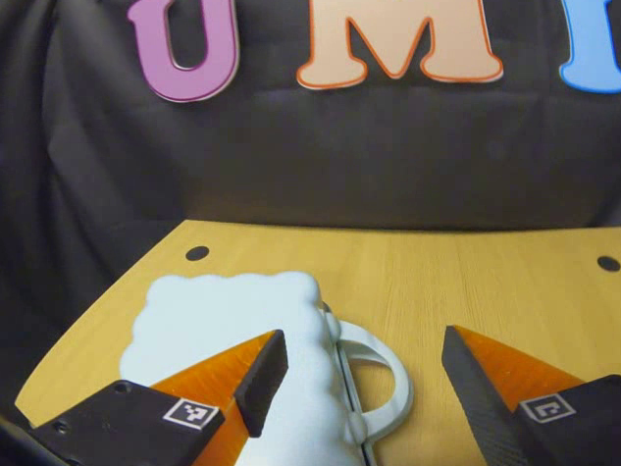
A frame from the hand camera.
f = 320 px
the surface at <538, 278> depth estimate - 434mm
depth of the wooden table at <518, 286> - 431mm
